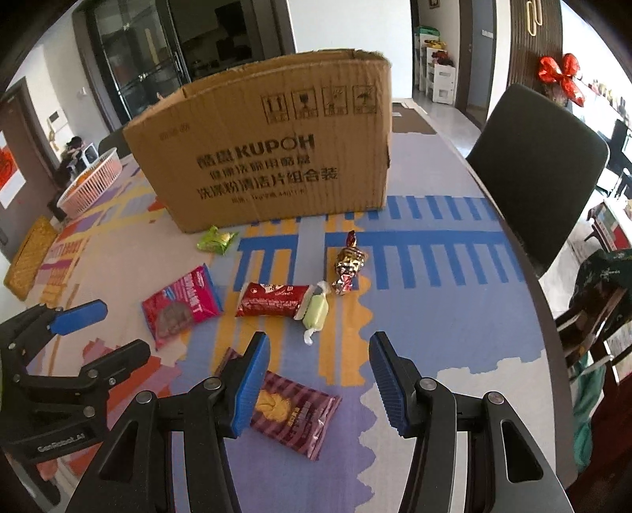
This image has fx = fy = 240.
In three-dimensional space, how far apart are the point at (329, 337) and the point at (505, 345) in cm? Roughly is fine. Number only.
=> 14
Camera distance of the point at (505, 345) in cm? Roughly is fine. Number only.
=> 14
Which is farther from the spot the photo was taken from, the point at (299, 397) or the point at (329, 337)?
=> point at (329, 337)
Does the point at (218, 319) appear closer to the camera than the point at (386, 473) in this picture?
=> Nope
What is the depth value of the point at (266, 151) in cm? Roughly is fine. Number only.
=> 18
